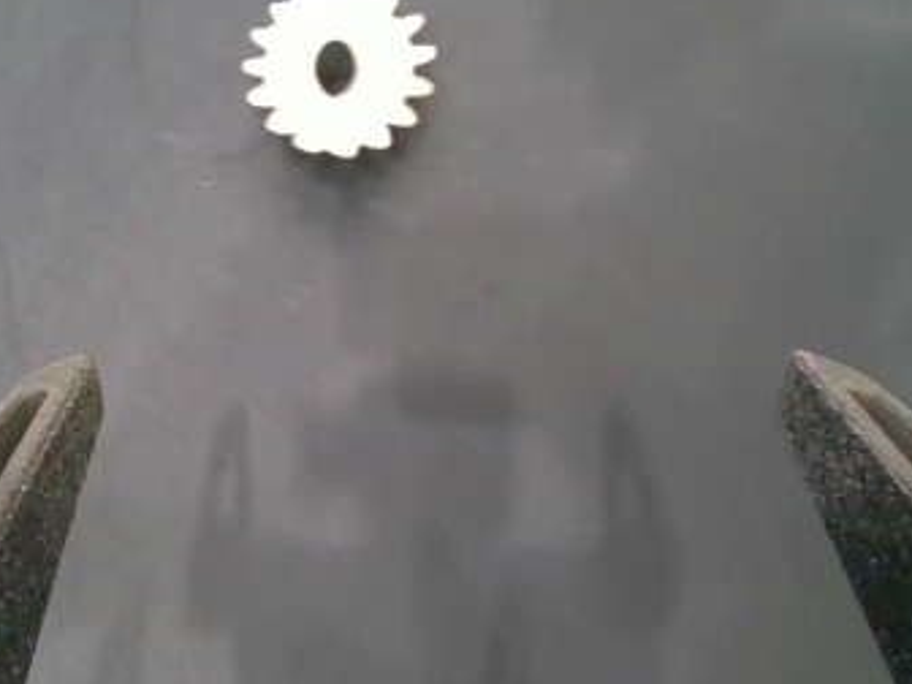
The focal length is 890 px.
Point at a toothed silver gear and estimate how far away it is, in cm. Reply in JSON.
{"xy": [337, 123], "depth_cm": 21.9}
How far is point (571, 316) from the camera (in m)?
0.242
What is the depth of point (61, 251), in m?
0.250
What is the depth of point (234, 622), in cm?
25.1
